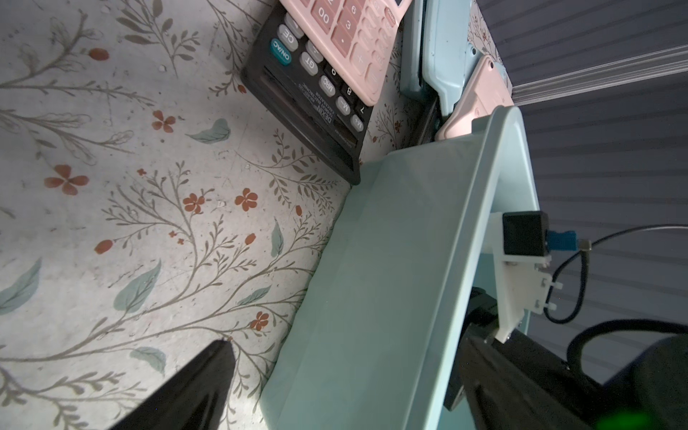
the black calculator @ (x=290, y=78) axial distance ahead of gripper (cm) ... 13.8
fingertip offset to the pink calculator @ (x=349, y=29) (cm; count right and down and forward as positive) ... [0.6, -12.7, 18.3]
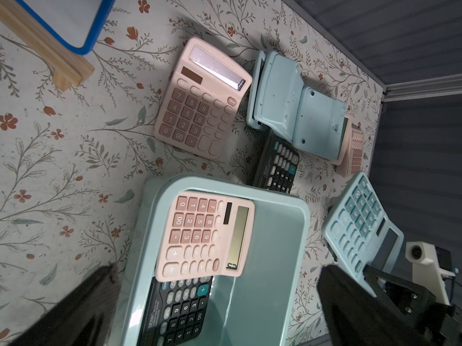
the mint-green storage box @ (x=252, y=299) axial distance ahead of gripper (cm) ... 13.6
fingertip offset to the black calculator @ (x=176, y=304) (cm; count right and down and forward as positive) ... [-5.9, 25.0, 13.3]
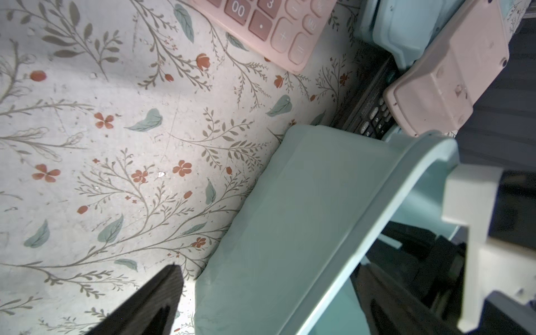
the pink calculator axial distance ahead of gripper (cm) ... 13.1
